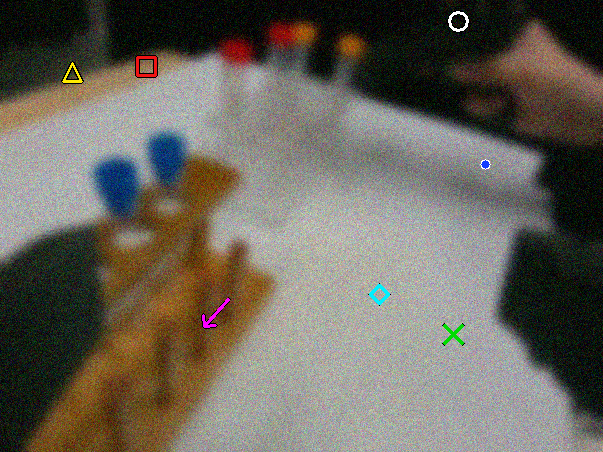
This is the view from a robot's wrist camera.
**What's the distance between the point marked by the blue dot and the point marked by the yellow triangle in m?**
Roughly 2.143 meters

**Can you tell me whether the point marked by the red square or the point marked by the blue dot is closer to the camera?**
The point marked by the blue dot

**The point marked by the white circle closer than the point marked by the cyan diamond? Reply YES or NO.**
NO

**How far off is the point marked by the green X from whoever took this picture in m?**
Roughly 0.283 meters

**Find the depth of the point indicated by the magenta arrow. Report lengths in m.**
Roughly 0.194 meters

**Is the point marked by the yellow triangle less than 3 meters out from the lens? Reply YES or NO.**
YES

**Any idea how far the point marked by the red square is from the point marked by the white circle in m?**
Roughly 0.454 meters

